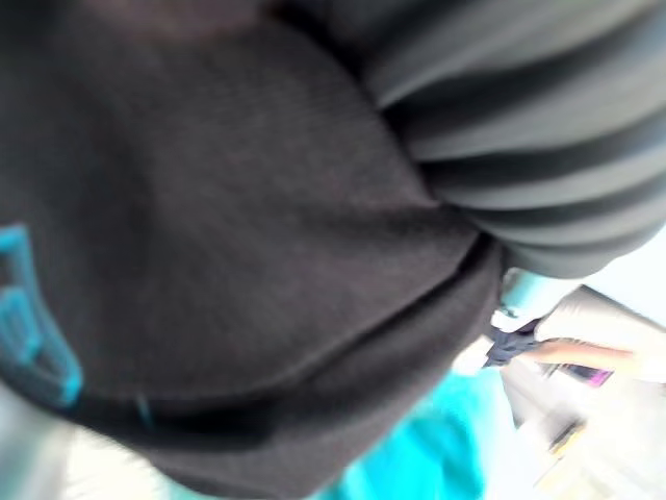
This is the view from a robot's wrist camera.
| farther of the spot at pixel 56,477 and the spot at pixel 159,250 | the spot at pixel 56,477 |
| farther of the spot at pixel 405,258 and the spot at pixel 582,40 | the spot at pixel 405,258 |
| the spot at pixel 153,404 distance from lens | 6.8 cm |
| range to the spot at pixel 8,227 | 6.3 cm |
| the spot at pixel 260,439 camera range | 6.4 cm |
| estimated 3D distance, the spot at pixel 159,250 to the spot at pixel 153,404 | 3.4 cm |
